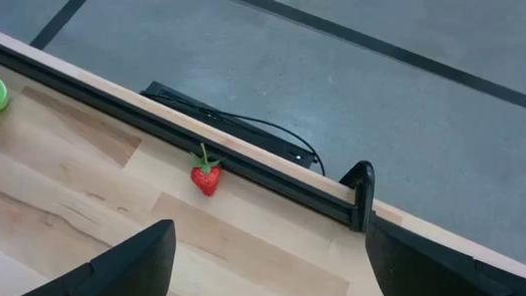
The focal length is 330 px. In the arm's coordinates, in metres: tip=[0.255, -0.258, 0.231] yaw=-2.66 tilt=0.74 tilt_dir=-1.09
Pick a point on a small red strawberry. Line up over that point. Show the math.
Small red strawberry: at (205, 172)
Spot straight below the gripper: (261, 284)
Error right in the picture ≈ -0.058 m
Error up in the picture ≈ 0.110 m
Picture right, in the arm's axes = (cos(yaw), sin(yaw)) = (cos(-2.66), sin(-2.66)) = (-0.886, -0.463)
Picture up, in the arm's axes = (-sin(yaw), cos(yaw)) = (0.463, -0.886)
Move = error right · picture right + error up · picture up = -0.058 · (-0.886, -0.463) + 0.110 · (0.463, -0.886) = (0.102, -0.071) m
Target = tip + move = (0.255, -0.258) + (0.102, -0.071) = (0.357, -0.329) m
Length of the move = √(0.102² + (-0.071)²) = 0.124 m
Lined up before the move (within 0.02 m)? 0.124 ≥ 0.02, so no
